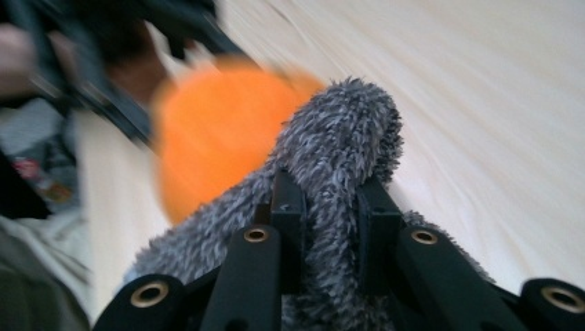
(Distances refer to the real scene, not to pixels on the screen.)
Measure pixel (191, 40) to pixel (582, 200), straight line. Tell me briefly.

Looks like 275 mm.

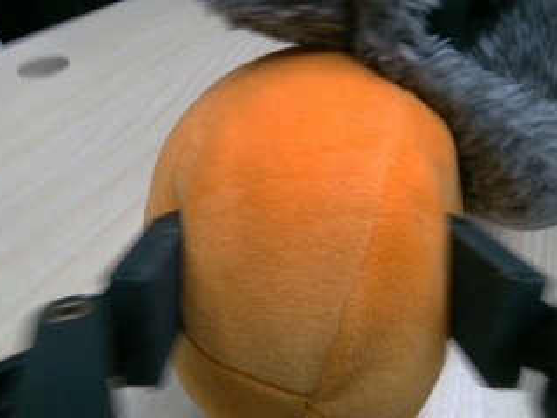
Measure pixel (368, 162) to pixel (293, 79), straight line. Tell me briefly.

Looks like 27 mm.

